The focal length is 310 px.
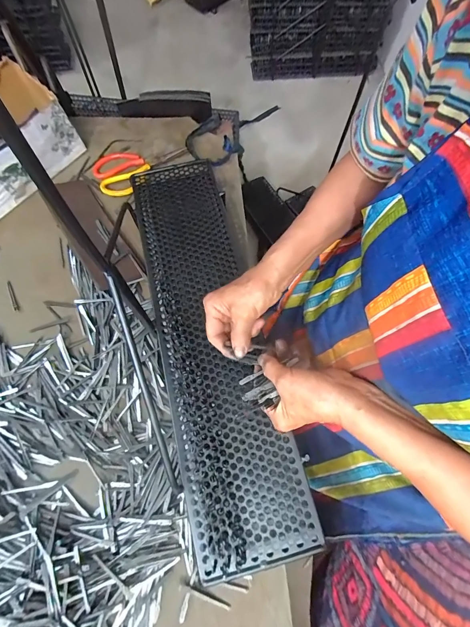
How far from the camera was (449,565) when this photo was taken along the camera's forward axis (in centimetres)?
34.1

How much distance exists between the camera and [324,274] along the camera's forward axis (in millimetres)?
437

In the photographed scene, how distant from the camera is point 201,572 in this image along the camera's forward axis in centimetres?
33.8

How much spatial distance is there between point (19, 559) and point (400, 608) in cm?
44.9

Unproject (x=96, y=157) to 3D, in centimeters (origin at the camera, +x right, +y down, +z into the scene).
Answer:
(-28.9, -32.5, 64.1)

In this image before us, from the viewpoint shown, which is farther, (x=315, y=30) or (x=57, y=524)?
(x=315, y=30)

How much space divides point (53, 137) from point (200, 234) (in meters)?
0.35

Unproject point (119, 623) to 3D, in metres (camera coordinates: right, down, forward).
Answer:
(-0.137, 0.366, 0.363)

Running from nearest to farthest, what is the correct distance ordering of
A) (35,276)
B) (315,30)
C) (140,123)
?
(35,276), (140,123), (315,30)

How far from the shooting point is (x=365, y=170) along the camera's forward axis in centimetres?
34.4

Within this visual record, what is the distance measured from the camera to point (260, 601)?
37.6 cm

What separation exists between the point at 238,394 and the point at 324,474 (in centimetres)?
19.7

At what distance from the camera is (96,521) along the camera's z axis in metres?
0.40

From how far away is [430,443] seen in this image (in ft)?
0.86

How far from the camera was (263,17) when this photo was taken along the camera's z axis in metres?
1.27

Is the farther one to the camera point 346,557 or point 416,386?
point 346,557

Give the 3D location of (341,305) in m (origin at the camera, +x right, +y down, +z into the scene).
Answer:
(0.126, -0.010, 0.363)

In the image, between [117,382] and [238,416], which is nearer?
[238,416]

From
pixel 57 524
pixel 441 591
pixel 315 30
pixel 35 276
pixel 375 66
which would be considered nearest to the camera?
pixel 441 591

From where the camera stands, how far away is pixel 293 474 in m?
0.37

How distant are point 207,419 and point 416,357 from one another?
0.25 meters

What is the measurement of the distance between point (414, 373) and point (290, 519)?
0.23 metres

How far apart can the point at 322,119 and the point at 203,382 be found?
1449 millimetres
